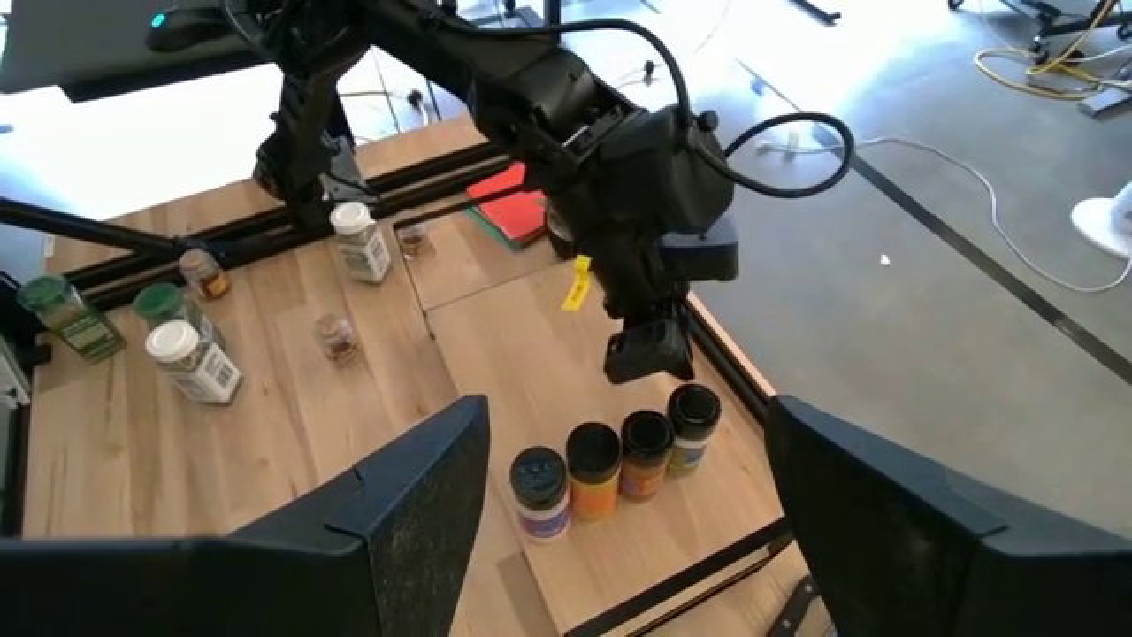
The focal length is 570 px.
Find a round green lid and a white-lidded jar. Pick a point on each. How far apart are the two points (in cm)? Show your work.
Round green lid: at (160, 299), depth: about 60.7 cm
White-lidded jar: at (195, 361), depth: about 58.8 cm
Offset in the image plane: about 8.3 cm
Depth offset = 60.7 - 58.8 = 1.9 cm
Straight-line distance = sqrt(offset in the image plane^2 + depth offset^2) = sqrt(8.3^2 + 1.9^2) = 8.5 cm
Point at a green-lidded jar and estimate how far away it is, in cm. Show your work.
Position in the image: (48, 298)
Edges: (57, 333), (87, 301)
Apparent size = sqrt((87 - 57)^2 + (333 - 301)^2) = 44 px
Real size: about 4.8 cm
Distance from the camera = focal length * real size / apparent size = 570 * 4.8 / 44 = 62.2 cm
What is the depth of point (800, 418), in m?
0.093
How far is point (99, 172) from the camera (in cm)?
163.3
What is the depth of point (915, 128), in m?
2.326
